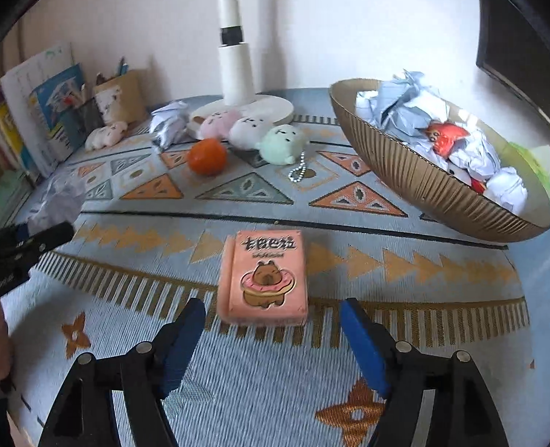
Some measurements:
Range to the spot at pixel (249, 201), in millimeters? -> 183 millimeters
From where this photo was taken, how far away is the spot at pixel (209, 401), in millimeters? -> 86 millimeters
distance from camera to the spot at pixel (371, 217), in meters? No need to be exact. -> 0.17 meters
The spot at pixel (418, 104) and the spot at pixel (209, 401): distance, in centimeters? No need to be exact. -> 25 centimeters
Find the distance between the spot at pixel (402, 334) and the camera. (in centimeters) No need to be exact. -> 11 centimeters
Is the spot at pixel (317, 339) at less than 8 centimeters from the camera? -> No
